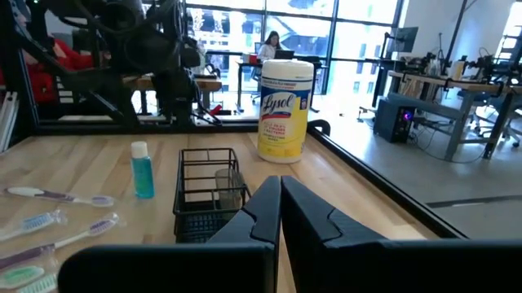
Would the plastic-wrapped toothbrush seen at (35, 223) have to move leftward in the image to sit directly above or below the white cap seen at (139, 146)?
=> No
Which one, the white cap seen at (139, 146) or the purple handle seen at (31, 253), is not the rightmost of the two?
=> The purple handle
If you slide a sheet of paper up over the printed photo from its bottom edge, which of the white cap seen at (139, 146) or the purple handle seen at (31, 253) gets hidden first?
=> The purple handle
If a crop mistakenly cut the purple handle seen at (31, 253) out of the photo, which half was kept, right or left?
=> Right
